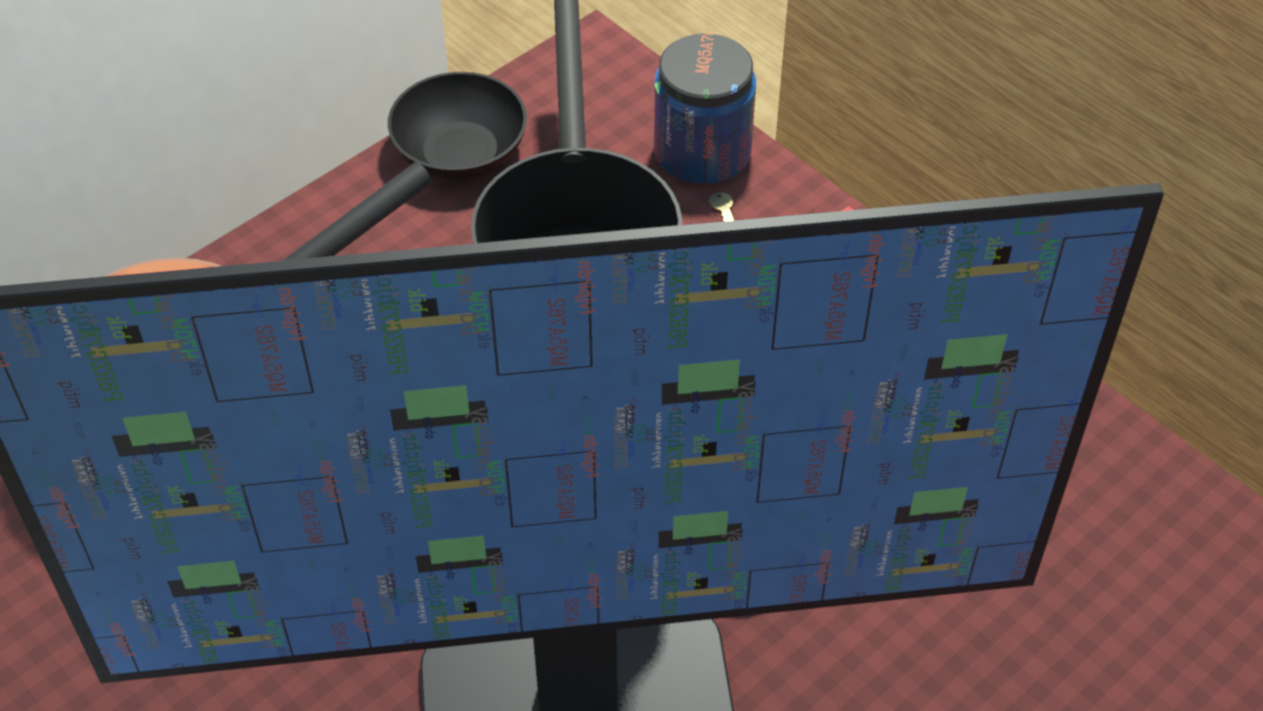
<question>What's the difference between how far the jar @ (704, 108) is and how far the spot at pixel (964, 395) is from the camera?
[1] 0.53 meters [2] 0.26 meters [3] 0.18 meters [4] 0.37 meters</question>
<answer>[1] 0.53 meters</answer>
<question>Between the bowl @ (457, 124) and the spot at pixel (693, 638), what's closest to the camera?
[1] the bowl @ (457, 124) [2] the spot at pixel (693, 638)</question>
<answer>[2] the spot at pixel (693, 638)</answer>
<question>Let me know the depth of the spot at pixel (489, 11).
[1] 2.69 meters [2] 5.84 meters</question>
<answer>[1] 2.69 meters</answer>
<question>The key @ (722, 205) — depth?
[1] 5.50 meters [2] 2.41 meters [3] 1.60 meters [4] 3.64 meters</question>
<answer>[3] 1.60 meters</answer>
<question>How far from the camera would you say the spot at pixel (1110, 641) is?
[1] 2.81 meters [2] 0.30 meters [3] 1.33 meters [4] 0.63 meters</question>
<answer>[3] 1.33 meters</answer>
